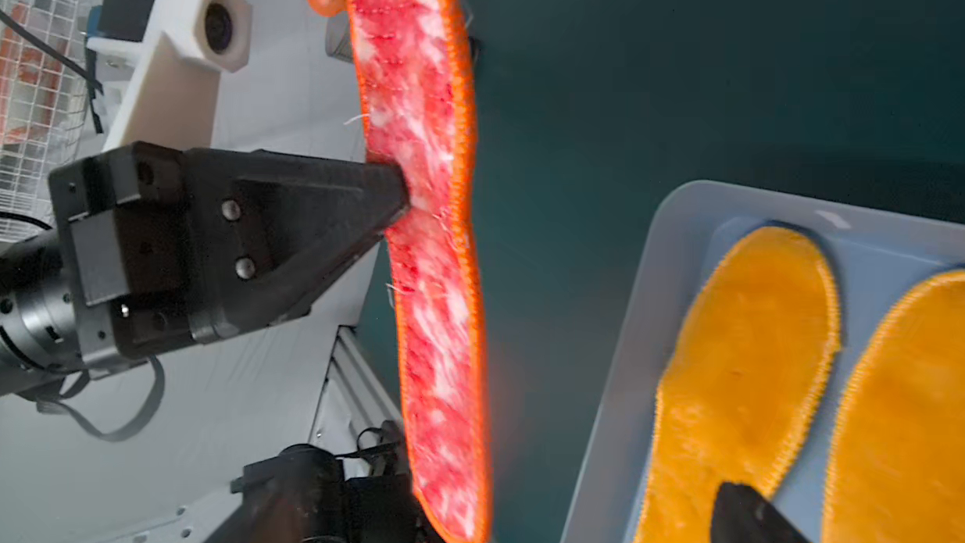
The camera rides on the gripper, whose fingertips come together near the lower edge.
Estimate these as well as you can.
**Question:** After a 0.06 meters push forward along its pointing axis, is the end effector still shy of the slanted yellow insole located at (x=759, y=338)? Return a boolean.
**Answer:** true

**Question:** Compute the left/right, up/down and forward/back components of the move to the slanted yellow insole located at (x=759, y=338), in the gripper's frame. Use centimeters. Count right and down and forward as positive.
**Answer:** [12.3, 6.6, 13.6]

